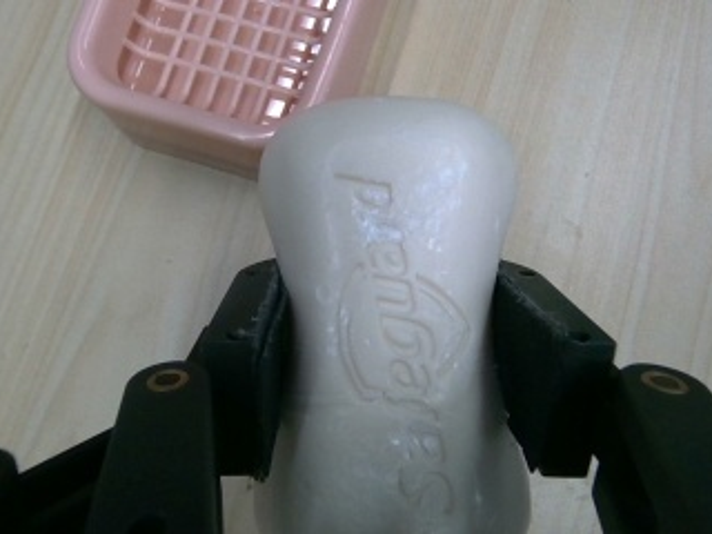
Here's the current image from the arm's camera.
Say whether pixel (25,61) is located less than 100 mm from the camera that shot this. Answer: no
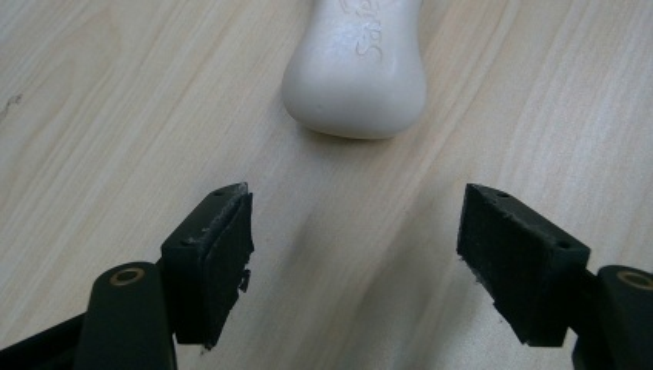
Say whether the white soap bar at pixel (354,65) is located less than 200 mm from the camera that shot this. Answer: yes
